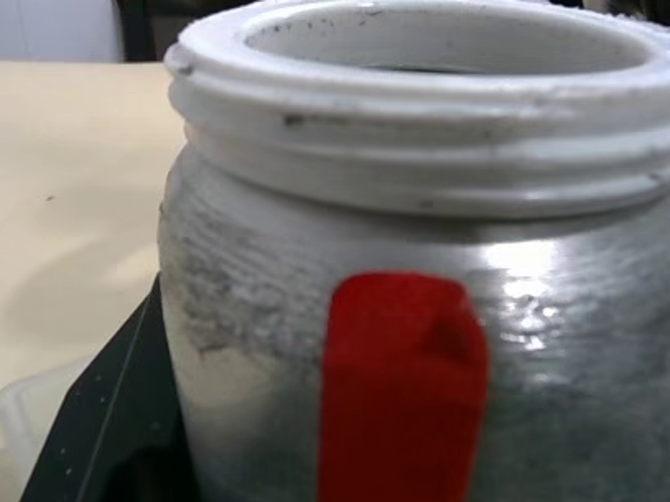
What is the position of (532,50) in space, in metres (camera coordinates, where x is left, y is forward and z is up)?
(-0.021, 0.070, 0.022)

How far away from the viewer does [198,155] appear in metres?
0.061

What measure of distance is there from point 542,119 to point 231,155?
2.7cm

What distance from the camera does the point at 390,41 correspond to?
73 millimetres

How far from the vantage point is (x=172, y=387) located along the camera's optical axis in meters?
0.066

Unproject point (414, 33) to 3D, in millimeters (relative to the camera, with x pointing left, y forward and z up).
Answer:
(-9, 73, 25)

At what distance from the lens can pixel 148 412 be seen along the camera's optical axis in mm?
64

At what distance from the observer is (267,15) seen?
0.217 feet

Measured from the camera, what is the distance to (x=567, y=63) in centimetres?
6.7

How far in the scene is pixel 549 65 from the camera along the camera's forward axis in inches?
2.71

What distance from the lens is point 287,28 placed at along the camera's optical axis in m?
0.068

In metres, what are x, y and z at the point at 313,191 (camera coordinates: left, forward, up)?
(0.002, 0.057, 0.005)

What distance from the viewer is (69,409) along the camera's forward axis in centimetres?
6.5

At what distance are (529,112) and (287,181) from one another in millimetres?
21
